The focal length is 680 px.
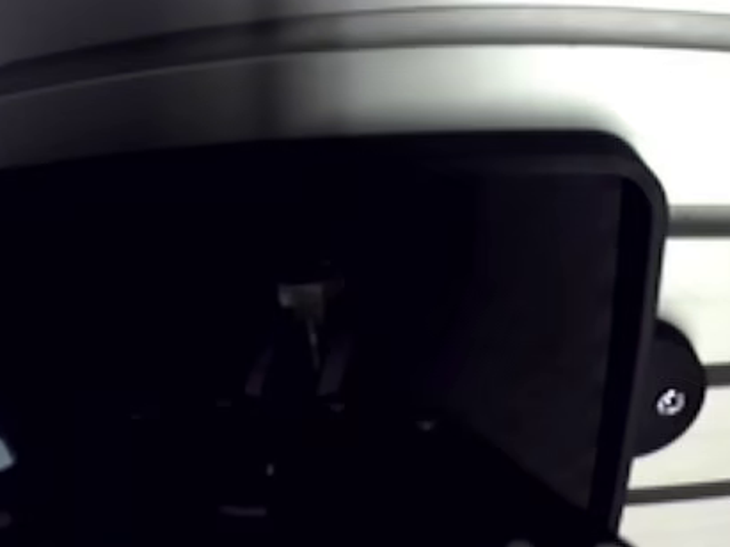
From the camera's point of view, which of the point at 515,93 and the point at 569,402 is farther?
the point at 569,402

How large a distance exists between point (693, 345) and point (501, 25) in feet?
0.341

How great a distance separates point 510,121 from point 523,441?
9.4 cm

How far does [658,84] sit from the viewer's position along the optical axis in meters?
0.147

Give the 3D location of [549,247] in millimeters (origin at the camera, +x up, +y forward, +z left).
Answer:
(6, 164, -45)

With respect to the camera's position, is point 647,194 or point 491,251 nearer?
point 647,194

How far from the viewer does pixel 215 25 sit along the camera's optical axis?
0.505 ft

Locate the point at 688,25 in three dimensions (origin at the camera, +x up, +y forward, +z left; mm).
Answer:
(61, 145, -77)

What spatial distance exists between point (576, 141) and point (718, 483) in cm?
13.9

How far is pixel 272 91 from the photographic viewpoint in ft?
0.526

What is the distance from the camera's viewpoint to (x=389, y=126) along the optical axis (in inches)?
6.35

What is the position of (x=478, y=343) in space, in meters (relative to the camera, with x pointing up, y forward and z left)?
(-0.019, 0.178, -0.030)

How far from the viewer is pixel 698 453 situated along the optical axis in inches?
7.70

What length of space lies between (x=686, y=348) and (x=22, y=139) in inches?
7.60

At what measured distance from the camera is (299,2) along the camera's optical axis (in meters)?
0.149

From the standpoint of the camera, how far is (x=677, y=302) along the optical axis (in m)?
0.173

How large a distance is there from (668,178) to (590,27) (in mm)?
43

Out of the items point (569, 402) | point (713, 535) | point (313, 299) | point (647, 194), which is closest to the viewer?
point (647, 194)

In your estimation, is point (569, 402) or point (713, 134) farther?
point (569, 402)

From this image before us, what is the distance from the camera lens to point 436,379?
0.604 ft

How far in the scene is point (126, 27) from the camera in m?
0.155

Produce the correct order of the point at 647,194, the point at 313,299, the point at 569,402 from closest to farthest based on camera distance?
the point at 647,194 → the point at 313,299 → the point at 569,402
